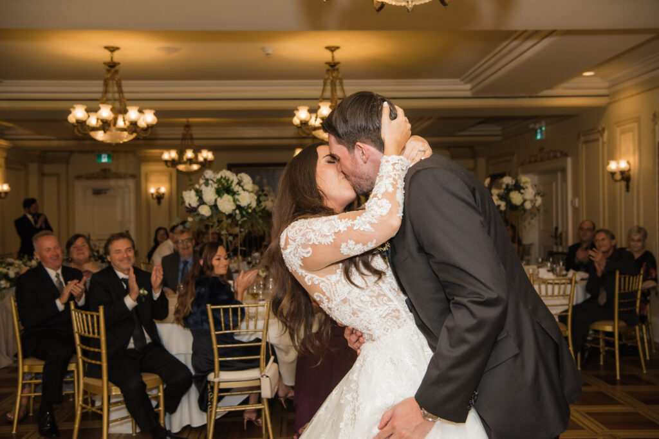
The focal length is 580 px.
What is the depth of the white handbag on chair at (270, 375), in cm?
418.0
